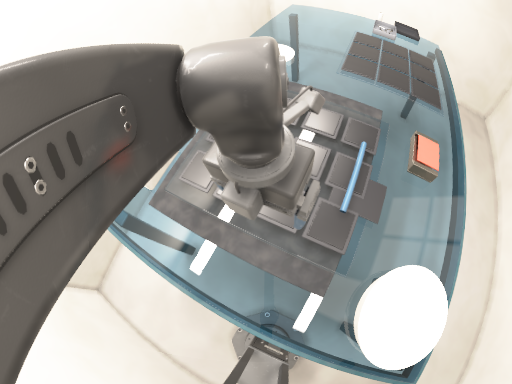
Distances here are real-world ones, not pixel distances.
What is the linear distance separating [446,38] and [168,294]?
307.5 cm

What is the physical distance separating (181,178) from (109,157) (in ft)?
1.816

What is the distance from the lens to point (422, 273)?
36.4 centimetres

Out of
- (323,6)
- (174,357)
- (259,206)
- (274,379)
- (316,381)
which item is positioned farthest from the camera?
(323,6)

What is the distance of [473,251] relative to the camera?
37.64 inches

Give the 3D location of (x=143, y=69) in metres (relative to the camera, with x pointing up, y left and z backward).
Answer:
(0.055, 0.051, -0.078)

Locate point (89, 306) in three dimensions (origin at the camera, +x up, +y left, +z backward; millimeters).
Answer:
(-733, 1066, -959)

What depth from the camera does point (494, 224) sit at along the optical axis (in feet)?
3.196

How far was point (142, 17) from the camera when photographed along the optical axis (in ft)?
2.626

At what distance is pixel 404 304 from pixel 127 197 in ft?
1.703

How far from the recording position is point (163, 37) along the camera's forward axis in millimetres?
1001

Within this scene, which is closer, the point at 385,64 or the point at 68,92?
the point at 68,92

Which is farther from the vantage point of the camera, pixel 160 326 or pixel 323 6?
pixel 323 6

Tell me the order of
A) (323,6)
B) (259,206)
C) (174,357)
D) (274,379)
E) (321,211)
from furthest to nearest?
(323,6), (174,357), (274,379), (321,211), (259,206)

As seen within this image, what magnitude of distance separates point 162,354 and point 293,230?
1.247 metres

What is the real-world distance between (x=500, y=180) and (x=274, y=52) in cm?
237.4

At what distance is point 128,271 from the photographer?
1271 mm

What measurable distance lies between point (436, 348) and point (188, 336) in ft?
5.198

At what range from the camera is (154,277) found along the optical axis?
1.236 metres

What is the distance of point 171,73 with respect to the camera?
0.102 m

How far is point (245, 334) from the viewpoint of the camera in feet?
3.273

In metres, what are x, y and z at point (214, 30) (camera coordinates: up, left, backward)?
(1.249, 0.321, -1.330)

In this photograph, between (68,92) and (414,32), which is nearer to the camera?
(68,92)
